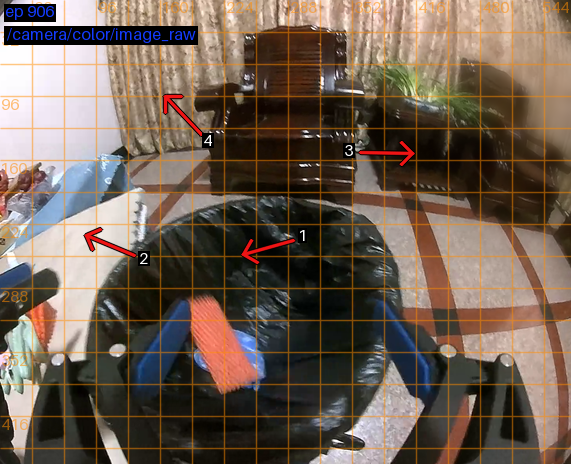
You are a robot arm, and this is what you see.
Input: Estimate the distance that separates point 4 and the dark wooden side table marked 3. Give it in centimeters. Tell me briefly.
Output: Roughly 207.9 centimetres in a straight line.
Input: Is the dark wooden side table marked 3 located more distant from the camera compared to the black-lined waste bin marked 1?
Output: Yes.
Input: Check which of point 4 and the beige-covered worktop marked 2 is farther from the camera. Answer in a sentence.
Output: Point 4 lies farther out.
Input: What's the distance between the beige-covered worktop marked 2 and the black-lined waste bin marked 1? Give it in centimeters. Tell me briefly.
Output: roughly 33.5 centimetres
